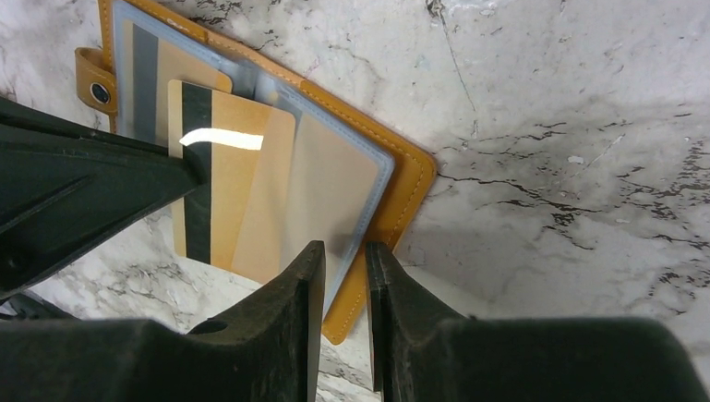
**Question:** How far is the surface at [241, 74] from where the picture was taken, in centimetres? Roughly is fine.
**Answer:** 15 cm

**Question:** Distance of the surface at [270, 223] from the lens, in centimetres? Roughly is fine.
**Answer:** 17 cm

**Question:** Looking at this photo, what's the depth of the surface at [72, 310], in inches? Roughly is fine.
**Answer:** 16 in

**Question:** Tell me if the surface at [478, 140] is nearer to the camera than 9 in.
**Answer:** yes

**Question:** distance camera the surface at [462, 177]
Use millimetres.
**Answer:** 126 mm

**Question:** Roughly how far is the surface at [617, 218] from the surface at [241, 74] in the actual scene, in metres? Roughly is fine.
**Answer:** 0.13 m

